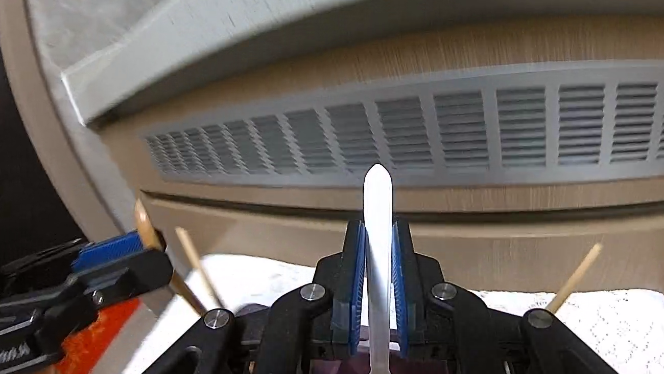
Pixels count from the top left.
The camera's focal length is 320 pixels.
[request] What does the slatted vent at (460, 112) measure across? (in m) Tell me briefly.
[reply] It's about 0.029 m across.
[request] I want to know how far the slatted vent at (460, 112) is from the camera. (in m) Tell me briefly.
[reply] It's roughly 0.184 m from the lens.
